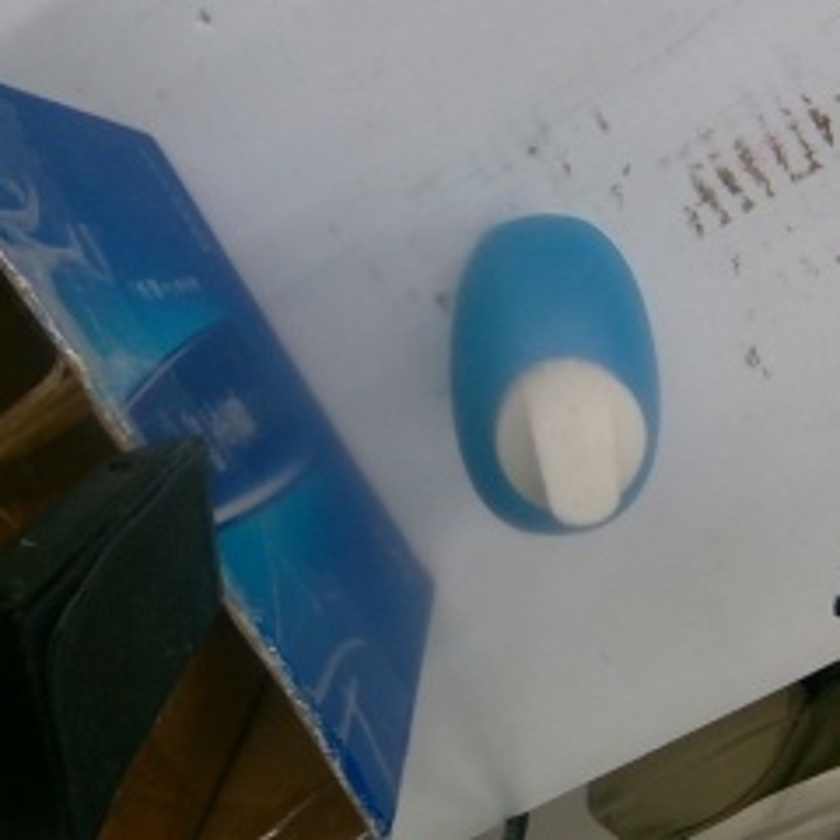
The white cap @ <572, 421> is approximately 3.3 cm in width.
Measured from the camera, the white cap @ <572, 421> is 15.9 cm away.
